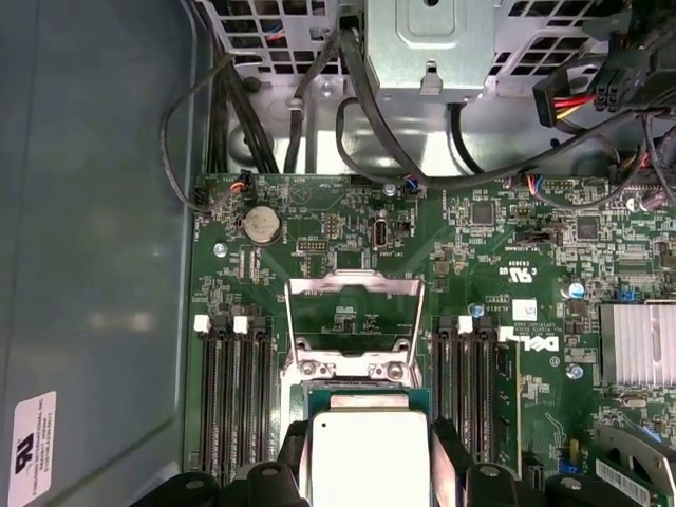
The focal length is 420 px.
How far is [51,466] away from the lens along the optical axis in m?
0.128

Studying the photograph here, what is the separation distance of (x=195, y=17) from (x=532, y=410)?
0.942 ft

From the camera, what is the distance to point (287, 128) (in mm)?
259

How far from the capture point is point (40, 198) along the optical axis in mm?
122

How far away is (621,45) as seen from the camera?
0.155 meters

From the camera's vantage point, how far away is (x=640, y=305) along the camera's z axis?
0.220 meters

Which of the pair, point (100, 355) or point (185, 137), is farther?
point (185, 137)

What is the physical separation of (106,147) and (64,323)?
0.066 metres

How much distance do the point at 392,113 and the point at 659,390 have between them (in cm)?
21.3

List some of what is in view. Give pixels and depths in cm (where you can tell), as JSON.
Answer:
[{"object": "cpu cover", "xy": [357, 283]}, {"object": "case wall", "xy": [95, 231], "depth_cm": 15.0}]

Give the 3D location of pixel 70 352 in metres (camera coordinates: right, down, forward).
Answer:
(-0.088, 0.031, 0.137)

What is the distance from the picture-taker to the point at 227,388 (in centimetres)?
22.4

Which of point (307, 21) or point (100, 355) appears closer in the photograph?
point (100, 355)

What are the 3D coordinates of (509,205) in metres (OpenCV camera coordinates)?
(0.097, -0.030, 0.233)

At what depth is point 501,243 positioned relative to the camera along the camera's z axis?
9.11 inches

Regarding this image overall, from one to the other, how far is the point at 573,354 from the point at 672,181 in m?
0.112

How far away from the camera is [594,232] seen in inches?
9.04
